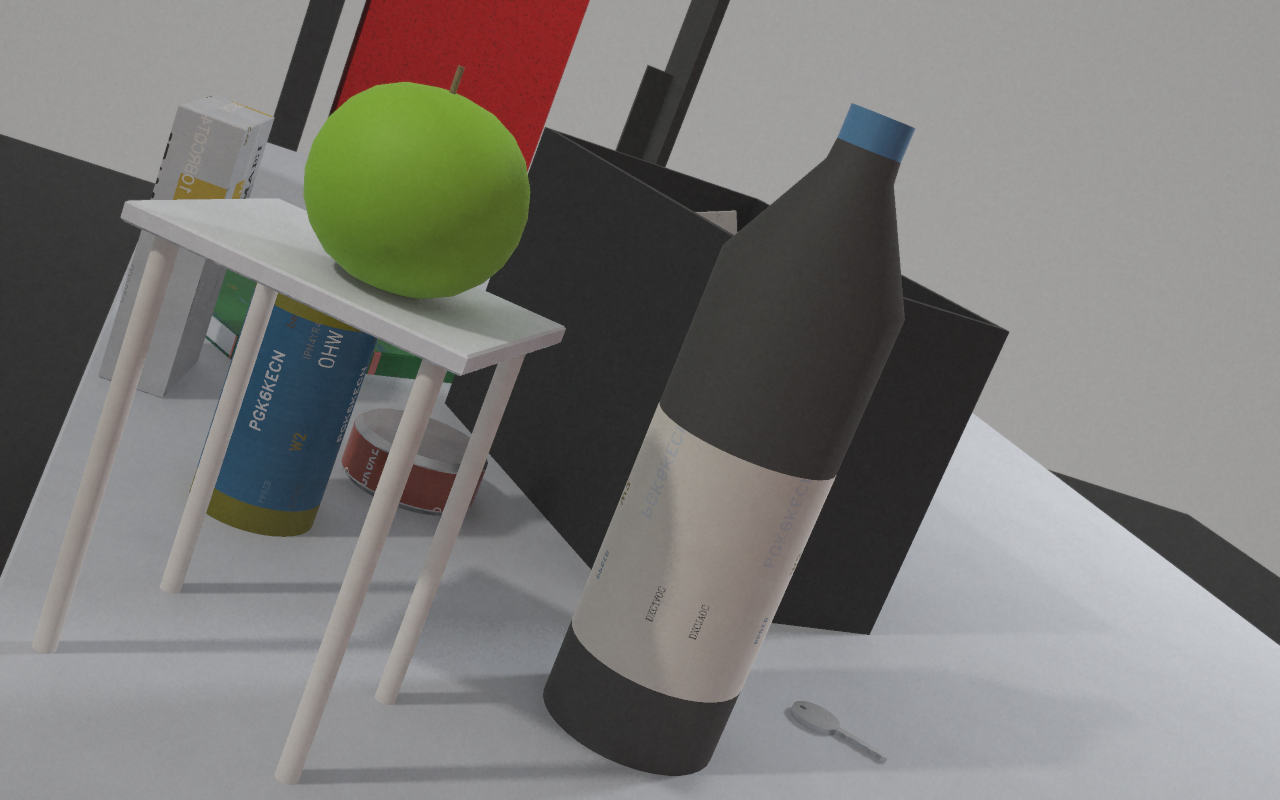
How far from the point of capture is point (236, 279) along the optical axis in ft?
3.61

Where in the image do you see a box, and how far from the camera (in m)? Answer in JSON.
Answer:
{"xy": [191, 169], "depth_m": 0.820}

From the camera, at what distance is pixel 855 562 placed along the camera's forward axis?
901 millimetres

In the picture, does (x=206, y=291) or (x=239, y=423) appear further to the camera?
(x=206, y=291)

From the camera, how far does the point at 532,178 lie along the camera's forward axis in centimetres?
101.3

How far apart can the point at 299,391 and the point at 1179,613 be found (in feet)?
3.02

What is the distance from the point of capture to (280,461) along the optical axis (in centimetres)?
71.9

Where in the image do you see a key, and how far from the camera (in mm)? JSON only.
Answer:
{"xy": [829, 726], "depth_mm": 762}

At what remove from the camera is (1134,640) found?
1.16 meters

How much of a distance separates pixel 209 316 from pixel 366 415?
0.486ft

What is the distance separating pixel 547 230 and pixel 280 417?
1.049 ft

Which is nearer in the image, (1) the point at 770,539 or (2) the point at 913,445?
(1) the point at 770,539

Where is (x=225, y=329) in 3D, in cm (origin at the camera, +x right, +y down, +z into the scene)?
(-28.9, -4.9, 98.4)

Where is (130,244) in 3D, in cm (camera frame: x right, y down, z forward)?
(-152.9, -46.7, 423.2)

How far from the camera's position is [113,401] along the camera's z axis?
1.737 feet

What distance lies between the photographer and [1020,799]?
77.6 cm

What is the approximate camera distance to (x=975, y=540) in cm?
127.6

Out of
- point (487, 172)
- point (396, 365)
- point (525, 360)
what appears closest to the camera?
point (487, 172)

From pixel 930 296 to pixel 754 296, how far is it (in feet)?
1.20
